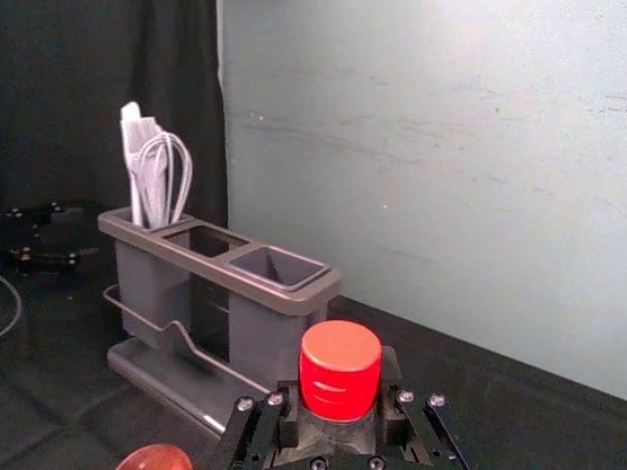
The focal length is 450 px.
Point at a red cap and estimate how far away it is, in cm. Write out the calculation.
Location: (341, 357)
Endpoints: (340, 320), (340, 419)
Span in pixels = 419 - 320 = 99 px
True span ≈ 2.9 cm
Depth = focal length * true span / span in pixels = 450 * 2.9 / 99 = 13.2 cm
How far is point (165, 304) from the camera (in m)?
0.408
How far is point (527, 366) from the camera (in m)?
0.481
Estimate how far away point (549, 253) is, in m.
0.728
